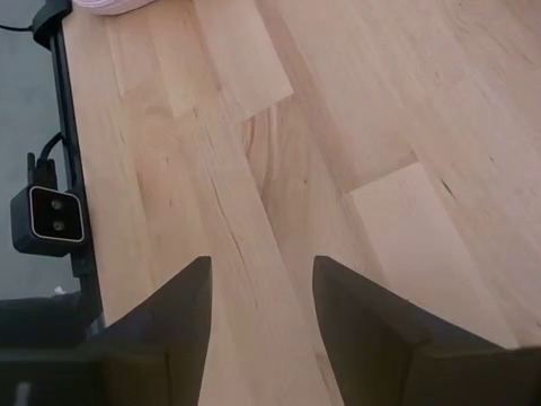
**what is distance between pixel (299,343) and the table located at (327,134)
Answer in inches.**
~4.9 in

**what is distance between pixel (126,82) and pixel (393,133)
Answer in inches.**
~9.1 in

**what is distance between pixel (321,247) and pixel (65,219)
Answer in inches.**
~7.8 in

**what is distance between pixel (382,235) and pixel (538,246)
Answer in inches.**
~2.6 in

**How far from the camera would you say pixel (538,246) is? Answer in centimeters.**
Somewhere near 18.1 cm.

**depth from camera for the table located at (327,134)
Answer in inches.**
It's 9.2 in away.

